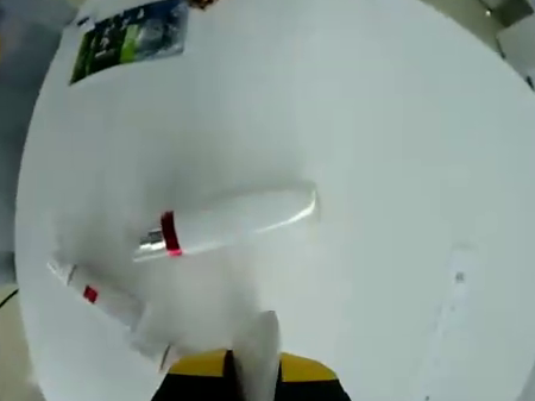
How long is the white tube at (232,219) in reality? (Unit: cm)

It's 16cm long.

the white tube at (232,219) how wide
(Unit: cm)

4cm, roughly.

